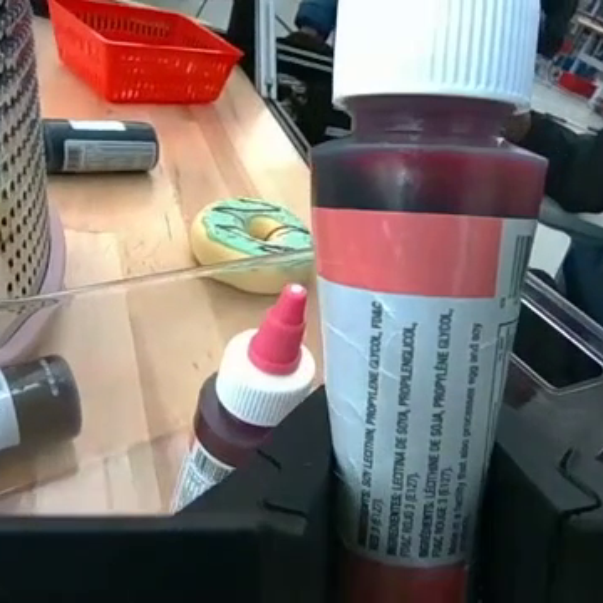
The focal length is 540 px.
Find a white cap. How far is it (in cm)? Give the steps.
Location: (419, 47)
Opposite edges: (336, 48), (535, 53)
Span in the image = sqrt((535 - 336)^2 + (53 - 48)^2) = 199 px
True span: about 2.4 cm
Depth = focal length * true span / span in the image = 540 * 2.4 / 199 = 6.5 cm
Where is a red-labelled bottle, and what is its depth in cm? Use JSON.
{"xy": [427, 186], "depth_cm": 6.0}
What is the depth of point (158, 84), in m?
0.66
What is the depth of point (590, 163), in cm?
69.0
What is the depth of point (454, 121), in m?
0.06
